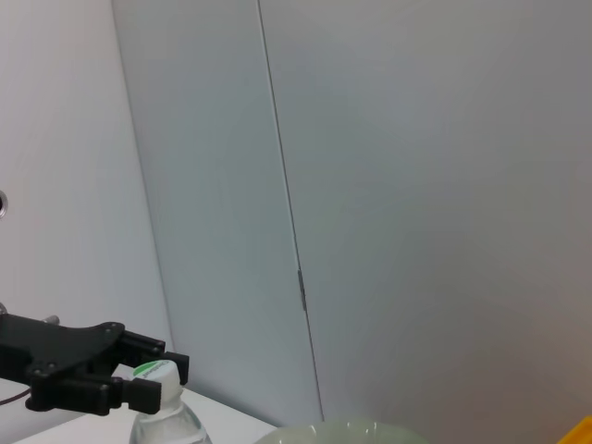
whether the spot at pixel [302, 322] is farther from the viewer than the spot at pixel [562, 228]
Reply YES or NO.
YES
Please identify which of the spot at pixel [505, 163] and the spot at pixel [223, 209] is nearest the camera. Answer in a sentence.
Of the spot at pixel [505, 163] and the spot at pixel [223, 209], the shallower in depth is the spot at pixel [505, 163].
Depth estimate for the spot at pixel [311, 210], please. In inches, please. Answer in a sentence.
Seen from the camera, the spot at pixel [311, 210] lies at a depth of 23.2 inches.
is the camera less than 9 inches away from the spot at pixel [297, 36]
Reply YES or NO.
NO
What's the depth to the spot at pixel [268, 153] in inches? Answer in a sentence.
From the viewpoint of this photo, the spot at pixel [268, 153] is 24.7 inches away.
